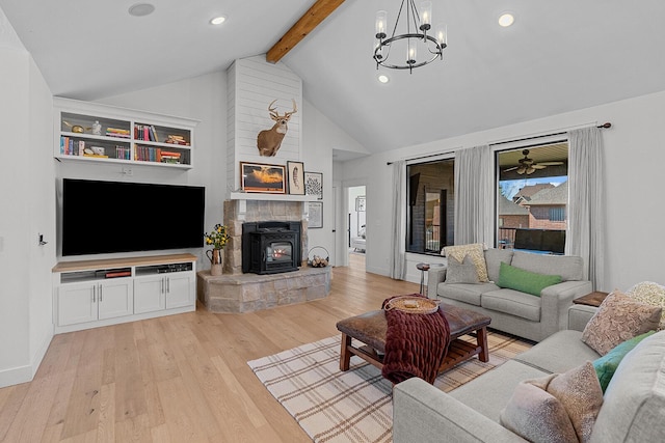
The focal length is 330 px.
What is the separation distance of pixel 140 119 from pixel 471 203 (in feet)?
15.7

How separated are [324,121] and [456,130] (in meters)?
2.58

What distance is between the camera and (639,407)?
32.3 inches

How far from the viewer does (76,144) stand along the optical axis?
3945mm

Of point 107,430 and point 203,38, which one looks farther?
point 203,38

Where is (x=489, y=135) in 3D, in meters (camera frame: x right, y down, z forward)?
(2.36, -1.29, 4.96)

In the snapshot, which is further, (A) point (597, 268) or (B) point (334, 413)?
(A) point (597, 268)

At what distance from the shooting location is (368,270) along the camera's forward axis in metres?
7.26

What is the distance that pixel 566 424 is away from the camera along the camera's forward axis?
1037mm

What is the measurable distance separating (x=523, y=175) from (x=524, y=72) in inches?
58.7

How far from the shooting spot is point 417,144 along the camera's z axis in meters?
6.04

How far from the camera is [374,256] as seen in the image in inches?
281

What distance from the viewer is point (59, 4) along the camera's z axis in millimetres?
2232

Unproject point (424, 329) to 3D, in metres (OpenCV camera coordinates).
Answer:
(0.65, 0.76, 2.34)

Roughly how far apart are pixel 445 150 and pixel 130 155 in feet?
15.3

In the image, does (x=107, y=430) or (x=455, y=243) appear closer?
(x=107, y=430)

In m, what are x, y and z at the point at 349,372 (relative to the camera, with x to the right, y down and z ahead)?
(0.14, 1.26, 2.75)

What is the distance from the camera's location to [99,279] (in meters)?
3.76

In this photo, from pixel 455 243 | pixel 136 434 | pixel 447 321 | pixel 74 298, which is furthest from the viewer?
pixel 455 243

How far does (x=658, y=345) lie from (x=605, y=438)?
0.43 meters

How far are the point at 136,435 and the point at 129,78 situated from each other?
3.79 metres

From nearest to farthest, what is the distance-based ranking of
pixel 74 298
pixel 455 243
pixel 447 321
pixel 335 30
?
1. pixel 447 321
2. pixel 74 298
3. pixel 335 30
4. pixel 455 243

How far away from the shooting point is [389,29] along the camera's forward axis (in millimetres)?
4066
